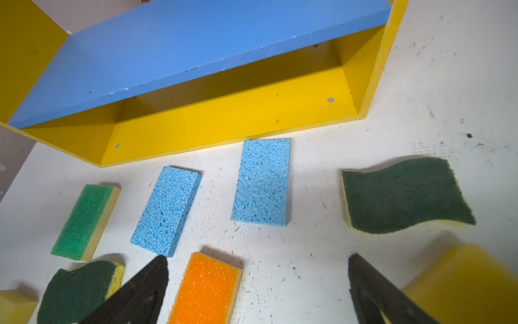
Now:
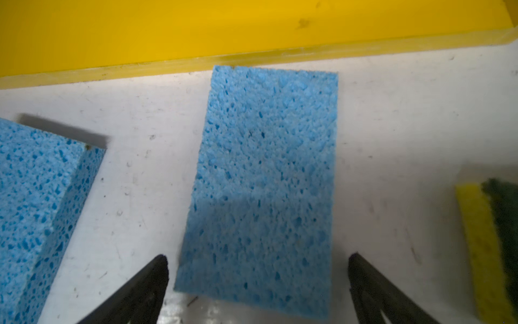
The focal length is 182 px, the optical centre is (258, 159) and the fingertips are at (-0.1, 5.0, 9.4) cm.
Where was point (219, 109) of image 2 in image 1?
[245, 156]
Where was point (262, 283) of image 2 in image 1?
[261, 214]
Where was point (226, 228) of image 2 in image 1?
[248, 197]
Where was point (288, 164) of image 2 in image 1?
[270, 173]
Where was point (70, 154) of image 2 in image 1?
[192, 176]
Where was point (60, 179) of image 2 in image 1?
[189, 185]
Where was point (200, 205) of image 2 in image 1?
[239, 190]
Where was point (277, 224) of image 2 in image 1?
[266, 194]
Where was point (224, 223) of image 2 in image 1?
[247, 196]
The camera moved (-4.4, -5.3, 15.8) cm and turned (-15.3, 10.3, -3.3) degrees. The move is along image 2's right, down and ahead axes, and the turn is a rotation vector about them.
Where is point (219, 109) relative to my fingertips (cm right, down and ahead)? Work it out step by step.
In image 1: (245, 156)
Lens distortion: small
Corrected for the turn = (245, 156) rotated by (15.3, -10.3, 3.3) degrees = (212, 103)
Shift in x = 212 − 219 = -7 px, too small to triangulate
Depth by eye ≈ 10.6 cm
Right of the camera ≈ -2.2 cm
Down from the camera ≈ -2.7 cm
Offset = (right, down, depth) − fingertips = (-2.2, -2.7, 10.6) − (-0.1, 5.0, 9.4) = (-2.1, -7.7, 1.2) cm
Between the fingers? no
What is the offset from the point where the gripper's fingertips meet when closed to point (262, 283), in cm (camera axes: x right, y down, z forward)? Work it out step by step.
In image 1: (261, 214)
Lens distortion: small
Corrected for the turn = (261, 214) rotated by (15.3, -10.3, 3.3) degrees = (227, 163)
Shift in y = 163 − 283 = -120 px
Pixels from centre = 163 − 159 = 4 px
Depth = (focal length × move down − pixels from centre × move ahead) / shift = (182 × (-5.3) − 4 × 15.8) / (-120) = (-964.6 − 63.2) / (-120) = -1027.8 / (-120) = 8.6 cm
Right of the camera ≈ 0.2 cm
Down from the camera ≈ 5.5 cm
Offset = (right, down, depth) − fingertips = (0.2, 5.5, 8.6) − (-0.1, 5.0, 9.4) = (0.3, 0.5, -0.8) cm
Between the fingers? yes
